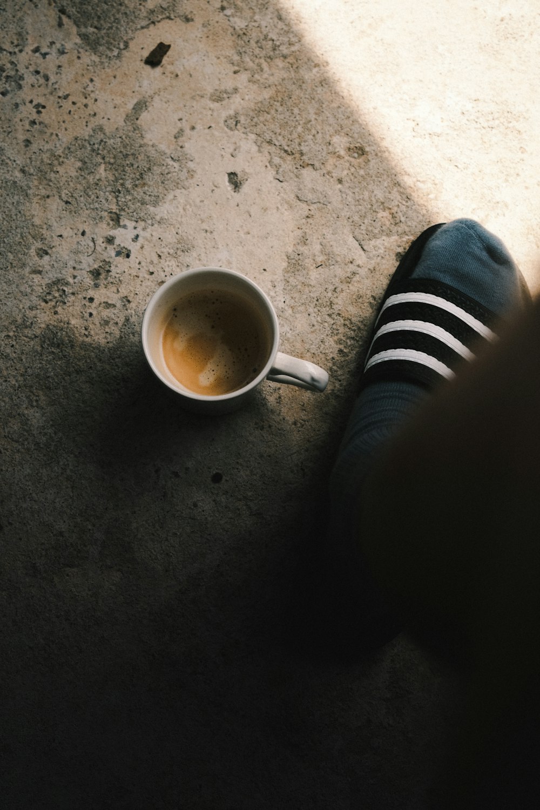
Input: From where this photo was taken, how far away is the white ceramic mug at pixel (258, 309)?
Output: Around 375 millimeters.
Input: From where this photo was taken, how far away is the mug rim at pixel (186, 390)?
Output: Around 378 millimeters.
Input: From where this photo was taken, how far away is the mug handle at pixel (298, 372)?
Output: Around 363 millimeters.
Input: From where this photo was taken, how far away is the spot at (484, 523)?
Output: Around 258 millimeters.
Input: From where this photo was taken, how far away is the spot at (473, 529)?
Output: Around 261 millimeters.
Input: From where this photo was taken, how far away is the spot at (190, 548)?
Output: Around 418 millimeters.
